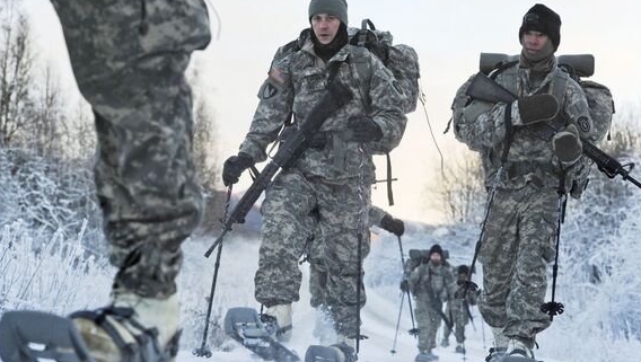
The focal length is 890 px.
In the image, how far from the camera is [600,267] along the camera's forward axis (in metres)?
19.7

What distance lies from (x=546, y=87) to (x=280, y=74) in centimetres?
172

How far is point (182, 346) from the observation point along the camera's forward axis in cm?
951

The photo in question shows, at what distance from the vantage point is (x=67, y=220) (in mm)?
23835

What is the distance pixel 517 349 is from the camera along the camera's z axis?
17.1ft

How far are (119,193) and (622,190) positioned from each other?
29.6m

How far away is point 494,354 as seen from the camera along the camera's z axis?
220 inches

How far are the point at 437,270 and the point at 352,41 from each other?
10044 millimetres

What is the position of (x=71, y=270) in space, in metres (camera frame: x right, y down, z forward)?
(-1.91, 0.68, 6.86)

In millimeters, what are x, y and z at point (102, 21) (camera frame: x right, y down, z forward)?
(-445, -325, 1823)

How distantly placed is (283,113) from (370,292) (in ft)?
110

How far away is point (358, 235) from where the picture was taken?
595cm

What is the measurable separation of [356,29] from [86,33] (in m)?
4.47

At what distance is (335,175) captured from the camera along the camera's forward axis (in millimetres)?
5730

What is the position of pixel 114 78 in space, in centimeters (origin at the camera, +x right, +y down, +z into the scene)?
(-42, -21, 182)

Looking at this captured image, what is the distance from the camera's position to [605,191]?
3058 cm

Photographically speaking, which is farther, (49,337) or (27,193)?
(27,193)

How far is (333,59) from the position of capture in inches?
227

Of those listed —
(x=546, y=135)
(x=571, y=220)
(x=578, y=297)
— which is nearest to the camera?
(x=546, y=135)

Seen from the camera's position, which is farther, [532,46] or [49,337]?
[532,46]

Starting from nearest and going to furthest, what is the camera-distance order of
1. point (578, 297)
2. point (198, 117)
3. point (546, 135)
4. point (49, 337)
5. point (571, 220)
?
point (49, 337), point (546, 135), point (578, 297), point (571, 220), point (198, 117)

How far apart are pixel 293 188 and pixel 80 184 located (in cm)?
2416

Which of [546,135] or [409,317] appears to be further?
[409,317]
